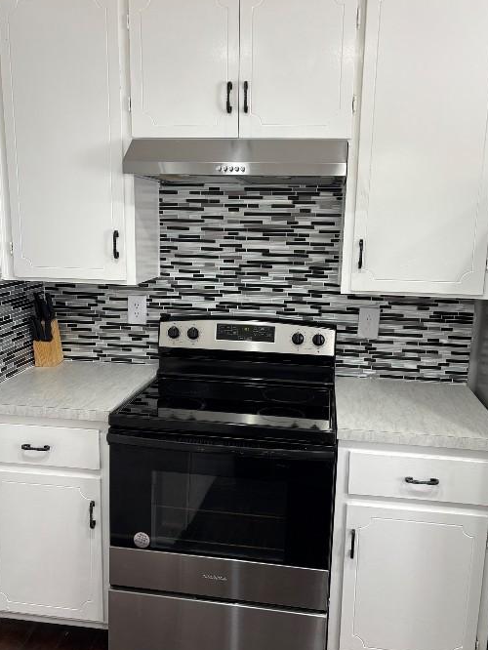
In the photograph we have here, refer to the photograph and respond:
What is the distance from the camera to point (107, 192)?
2058 millimetres

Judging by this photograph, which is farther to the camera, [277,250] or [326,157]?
[277,250]

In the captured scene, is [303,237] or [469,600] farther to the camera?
[303,237]

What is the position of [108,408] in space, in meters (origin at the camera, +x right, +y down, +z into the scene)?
(-0.46, 0.28, 1.94)

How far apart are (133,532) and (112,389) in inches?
20.5

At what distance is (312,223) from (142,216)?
0.68 meters

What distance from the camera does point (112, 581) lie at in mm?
1940

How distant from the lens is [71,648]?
206 cm

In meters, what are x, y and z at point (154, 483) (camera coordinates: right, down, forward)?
(-0.30, 0.53, 1.89)

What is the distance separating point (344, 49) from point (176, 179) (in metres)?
0.80

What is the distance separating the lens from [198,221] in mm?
2369

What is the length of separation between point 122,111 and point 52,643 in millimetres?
1932

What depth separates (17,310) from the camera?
2.35 meters

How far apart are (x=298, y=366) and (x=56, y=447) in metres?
0.94

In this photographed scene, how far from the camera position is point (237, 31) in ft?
6.18

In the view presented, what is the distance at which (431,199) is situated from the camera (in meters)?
1.91

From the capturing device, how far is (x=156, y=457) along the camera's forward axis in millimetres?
1871

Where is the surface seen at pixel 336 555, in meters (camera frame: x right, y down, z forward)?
(0.31, 0.77, 1.89)

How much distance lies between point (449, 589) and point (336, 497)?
1.52 feet

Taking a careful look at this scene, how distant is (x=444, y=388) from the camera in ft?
7.38
